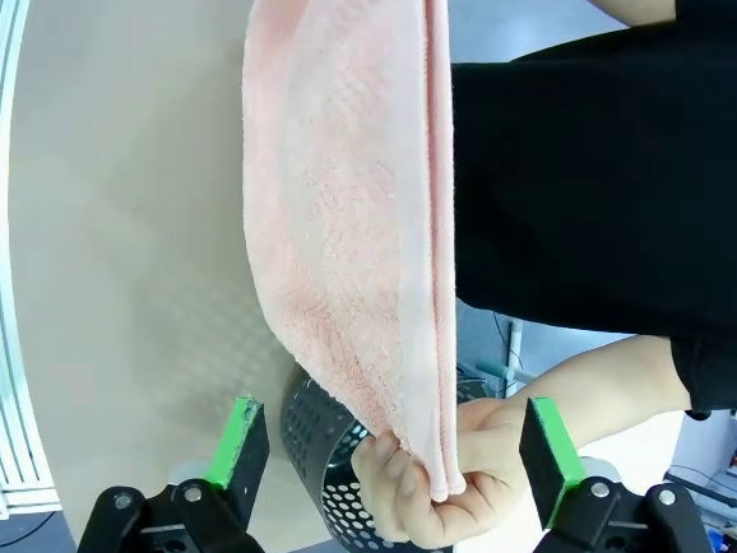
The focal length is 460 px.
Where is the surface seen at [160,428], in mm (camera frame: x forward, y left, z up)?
(525, 267, -192)

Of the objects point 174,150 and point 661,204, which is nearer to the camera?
point 661,204

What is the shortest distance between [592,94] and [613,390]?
1.079ft

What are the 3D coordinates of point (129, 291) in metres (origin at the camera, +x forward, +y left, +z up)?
(0.493, 0.281, -0.016)

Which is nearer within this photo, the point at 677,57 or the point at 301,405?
the point at 677,57

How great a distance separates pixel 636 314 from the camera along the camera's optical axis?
0.467 metres

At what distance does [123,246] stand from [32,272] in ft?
0.384

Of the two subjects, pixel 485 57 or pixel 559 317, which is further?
pixel 485 57

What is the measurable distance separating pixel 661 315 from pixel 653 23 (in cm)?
34.1

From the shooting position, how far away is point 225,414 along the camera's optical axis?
0.569 meters

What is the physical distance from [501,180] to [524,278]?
13.5 cm

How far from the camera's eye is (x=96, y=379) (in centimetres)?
48.0

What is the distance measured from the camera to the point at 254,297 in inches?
22.57

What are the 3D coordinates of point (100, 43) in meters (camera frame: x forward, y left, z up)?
(0.432, 0.319, 0.278)

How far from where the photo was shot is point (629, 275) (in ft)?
1.498

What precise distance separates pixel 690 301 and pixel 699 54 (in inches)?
10.41

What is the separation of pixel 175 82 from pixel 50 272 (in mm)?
267

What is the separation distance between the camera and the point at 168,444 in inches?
20.97

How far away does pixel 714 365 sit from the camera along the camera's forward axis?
396mm

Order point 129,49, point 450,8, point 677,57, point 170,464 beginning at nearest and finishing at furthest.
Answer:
1. point 677,57
2. point 129,49
3. point 170,464
4. point 450,8

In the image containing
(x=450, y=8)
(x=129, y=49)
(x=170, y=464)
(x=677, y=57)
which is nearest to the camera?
(x=677, y=57)

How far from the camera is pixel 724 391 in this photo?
0.390 m

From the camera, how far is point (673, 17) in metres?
0.376
